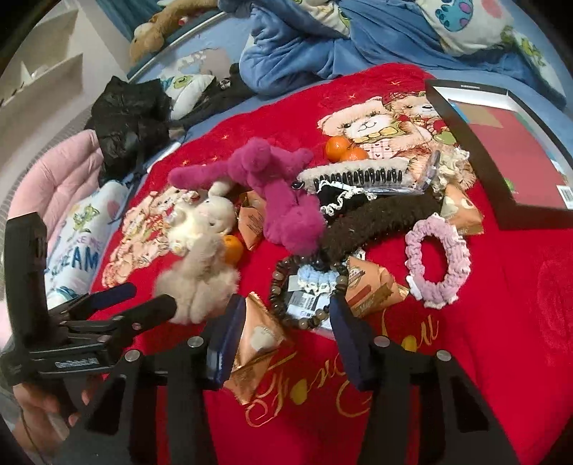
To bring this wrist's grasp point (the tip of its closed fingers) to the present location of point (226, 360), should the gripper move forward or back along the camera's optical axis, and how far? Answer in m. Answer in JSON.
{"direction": "back", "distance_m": 0.054}

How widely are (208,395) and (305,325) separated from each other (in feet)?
0.412

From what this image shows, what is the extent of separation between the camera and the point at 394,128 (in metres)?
0.278

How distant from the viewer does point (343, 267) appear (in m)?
0.175

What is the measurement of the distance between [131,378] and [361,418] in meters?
0.143

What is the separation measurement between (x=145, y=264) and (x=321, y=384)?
1.123 feet

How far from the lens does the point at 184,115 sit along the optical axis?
2.777 ft

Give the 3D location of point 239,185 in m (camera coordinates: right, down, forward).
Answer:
(-0.067, -0.083, 0.308)

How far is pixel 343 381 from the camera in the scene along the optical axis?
0.131 meters

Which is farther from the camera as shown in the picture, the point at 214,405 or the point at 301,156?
the point at 301,156

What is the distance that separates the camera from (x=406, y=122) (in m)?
0.273

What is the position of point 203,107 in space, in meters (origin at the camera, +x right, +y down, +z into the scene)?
(-0.359, -0.595, 0.791)

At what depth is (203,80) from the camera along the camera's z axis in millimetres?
872

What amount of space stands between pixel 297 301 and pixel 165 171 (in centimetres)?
57.9

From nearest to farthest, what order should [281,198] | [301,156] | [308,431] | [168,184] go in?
[308,431] → [281,198] → [301,156] → [168,184]

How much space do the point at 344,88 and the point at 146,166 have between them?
2.571 feet

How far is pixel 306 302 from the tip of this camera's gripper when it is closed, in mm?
64

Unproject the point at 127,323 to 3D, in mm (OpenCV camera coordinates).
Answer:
(-98, 50, 104)

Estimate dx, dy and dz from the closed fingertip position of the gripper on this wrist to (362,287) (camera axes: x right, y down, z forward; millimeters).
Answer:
(53, -5, 17)

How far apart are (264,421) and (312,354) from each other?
0.248 ft

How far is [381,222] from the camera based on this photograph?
6.84 inches

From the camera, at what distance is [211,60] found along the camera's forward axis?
0.840 m

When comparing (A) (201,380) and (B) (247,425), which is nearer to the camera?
(A) (201,380)

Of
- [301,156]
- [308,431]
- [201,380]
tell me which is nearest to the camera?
[201,380]

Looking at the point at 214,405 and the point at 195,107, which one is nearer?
the point at 214,405

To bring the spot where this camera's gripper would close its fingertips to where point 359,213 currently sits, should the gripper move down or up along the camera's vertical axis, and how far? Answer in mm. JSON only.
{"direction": "up", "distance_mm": 61}

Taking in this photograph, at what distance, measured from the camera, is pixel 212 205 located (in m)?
0.263
